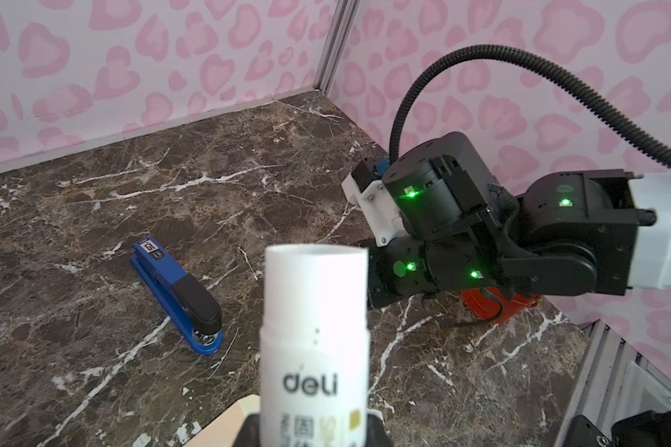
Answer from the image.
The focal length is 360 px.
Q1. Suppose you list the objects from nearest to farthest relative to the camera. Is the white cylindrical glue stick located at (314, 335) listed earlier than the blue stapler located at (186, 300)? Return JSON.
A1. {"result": "yes"}

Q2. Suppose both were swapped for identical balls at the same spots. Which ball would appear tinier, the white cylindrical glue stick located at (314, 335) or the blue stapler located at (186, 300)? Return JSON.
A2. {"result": "the blue stapler"}

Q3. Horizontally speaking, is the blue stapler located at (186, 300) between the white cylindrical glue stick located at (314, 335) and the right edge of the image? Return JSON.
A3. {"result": "no"}

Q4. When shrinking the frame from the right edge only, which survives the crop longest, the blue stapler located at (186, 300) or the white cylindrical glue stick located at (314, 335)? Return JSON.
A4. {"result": "the blue stapler"}

